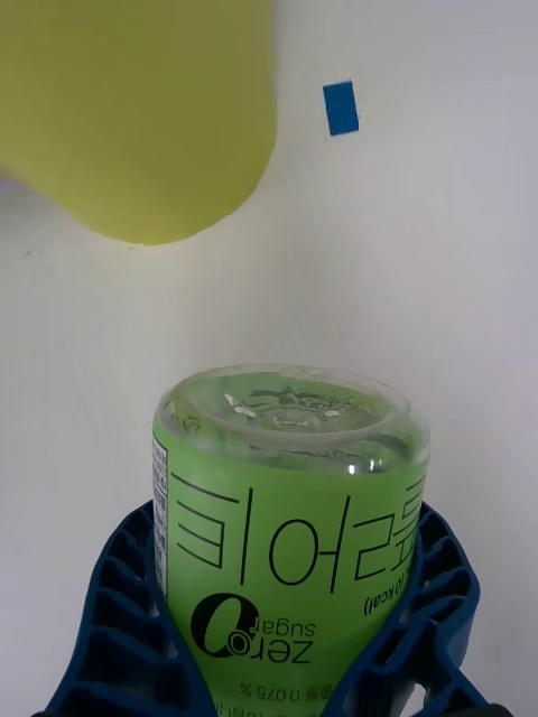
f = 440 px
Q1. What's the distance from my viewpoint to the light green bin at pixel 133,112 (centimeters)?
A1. Roughly 16.4 centimeters.

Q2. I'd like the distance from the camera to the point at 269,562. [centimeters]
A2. Roughly 8.6 centimeters.

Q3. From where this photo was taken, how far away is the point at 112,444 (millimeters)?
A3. Roughly 255 millimeters.

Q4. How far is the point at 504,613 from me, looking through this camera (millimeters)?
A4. Roughly 212 millimeters.

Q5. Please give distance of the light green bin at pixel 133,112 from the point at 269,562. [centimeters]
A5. Roughly 16.3 centimeters.

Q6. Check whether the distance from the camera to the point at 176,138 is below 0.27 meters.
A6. Yes.

